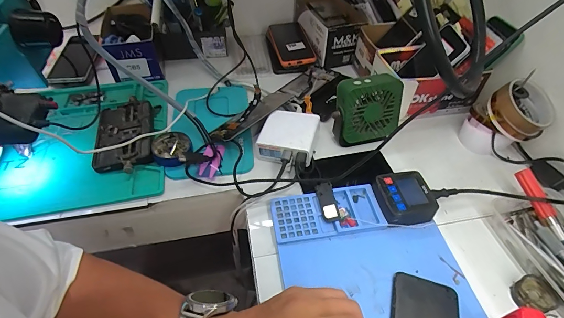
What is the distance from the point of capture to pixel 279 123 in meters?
0.515

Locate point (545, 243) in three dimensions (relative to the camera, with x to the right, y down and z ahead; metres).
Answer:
(0.342, 0.109, 0.407)

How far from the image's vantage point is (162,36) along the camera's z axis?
0.629 metres

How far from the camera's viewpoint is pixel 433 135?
0.567 metres

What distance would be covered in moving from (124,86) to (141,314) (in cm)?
46.2

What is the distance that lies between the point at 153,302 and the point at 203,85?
42.5 cm

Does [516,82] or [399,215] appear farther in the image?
[516,82]

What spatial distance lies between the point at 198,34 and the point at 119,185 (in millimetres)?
362

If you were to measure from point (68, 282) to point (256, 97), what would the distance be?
0.354 meters

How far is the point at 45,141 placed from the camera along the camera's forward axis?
52.1 cm

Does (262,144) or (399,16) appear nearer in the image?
(262,144)

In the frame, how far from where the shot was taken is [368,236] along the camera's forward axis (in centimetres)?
41.3

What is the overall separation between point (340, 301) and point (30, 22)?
51.0 cm

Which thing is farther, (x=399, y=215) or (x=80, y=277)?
(x=399, y=215)

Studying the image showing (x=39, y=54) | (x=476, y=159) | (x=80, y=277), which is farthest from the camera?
(x=476, y=159)

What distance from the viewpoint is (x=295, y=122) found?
511 mm

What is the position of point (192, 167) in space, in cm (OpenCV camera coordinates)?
(-13.6, 1.2, 47.5)

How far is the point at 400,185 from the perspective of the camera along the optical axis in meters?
0.436

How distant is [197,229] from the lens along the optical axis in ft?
1.717

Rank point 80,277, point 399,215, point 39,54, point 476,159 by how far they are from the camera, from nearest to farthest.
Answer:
1. point 80,277
2. point 399,215
3. point 39,54
4. point 476,159

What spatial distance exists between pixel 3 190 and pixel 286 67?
0.518 metres

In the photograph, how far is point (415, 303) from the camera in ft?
1.170

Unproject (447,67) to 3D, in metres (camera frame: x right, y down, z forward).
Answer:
(0.228, -0.125, 0.432)
